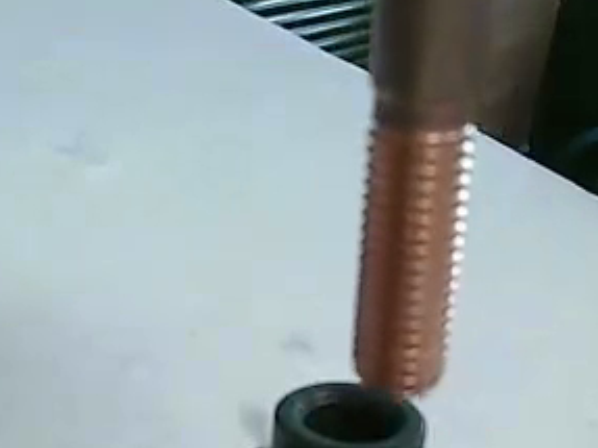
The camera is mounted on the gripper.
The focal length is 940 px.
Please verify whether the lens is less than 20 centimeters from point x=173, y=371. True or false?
false
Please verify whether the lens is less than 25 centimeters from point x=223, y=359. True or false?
false
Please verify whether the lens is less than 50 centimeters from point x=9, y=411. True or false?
true
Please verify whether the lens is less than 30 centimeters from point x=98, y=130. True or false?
false
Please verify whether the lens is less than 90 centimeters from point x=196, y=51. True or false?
true
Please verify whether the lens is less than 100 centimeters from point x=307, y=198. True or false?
true
